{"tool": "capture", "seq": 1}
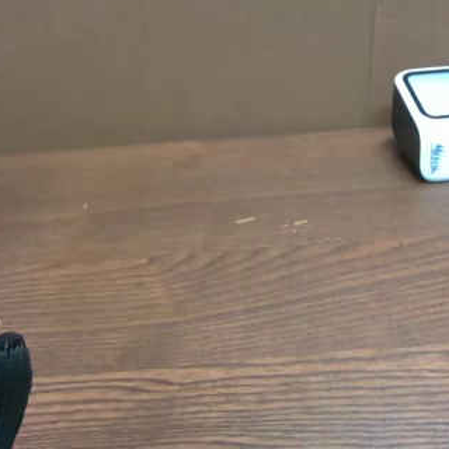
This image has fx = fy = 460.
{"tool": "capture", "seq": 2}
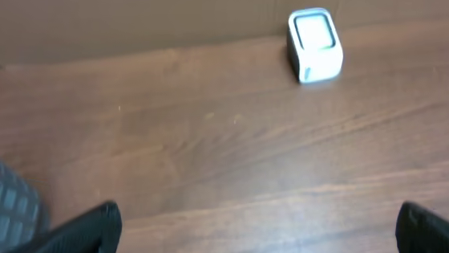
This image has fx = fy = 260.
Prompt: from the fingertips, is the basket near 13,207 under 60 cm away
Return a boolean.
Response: true

